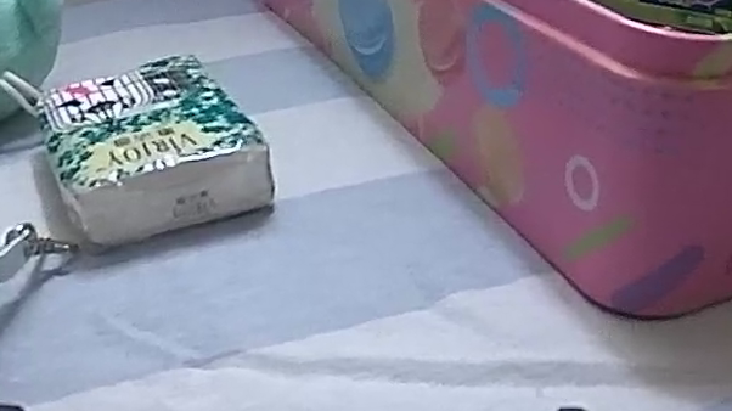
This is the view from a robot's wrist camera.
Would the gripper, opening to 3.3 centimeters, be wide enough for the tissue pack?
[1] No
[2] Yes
1
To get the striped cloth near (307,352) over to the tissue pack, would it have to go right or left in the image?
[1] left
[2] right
1
